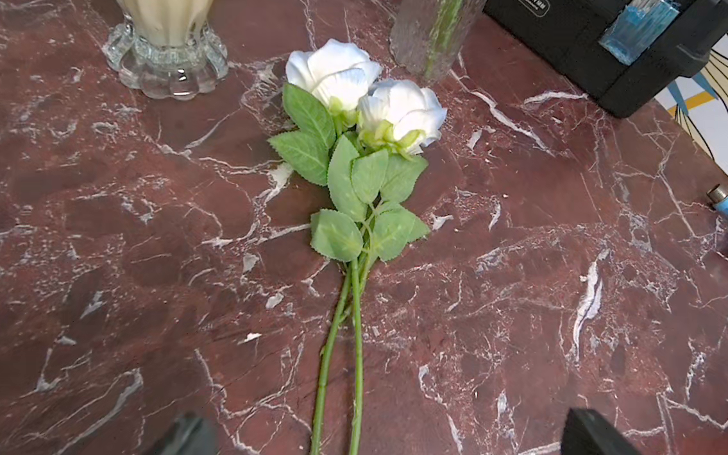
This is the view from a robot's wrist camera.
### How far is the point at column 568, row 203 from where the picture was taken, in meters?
About 0.443 meters from the camera.

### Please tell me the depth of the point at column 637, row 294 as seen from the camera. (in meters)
Approximately 0.415 meters.

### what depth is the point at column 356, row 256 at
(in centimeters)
Close to 32.8 centimeters.

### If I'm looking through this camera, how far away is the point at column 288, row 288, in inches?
Maybe 12.5 inches.

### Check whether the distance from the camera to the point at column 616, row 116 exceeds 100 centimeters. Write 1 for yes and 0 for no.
0

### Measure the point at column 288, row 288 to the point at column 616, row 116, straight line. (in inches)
Estimated: 19.0 inches.

